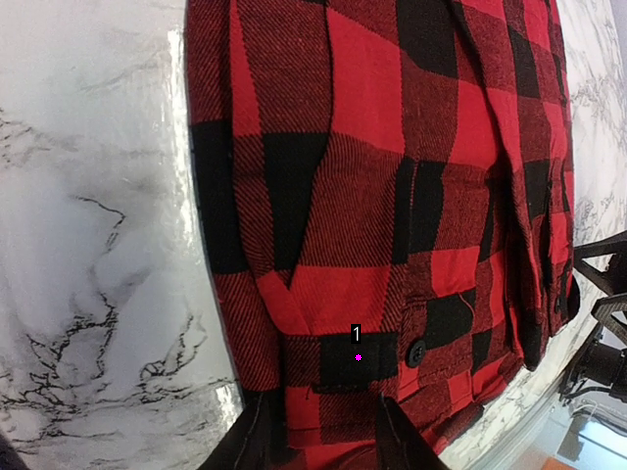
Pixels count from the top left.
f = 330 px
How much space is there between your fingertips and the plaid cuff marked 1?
Something like 21mm.

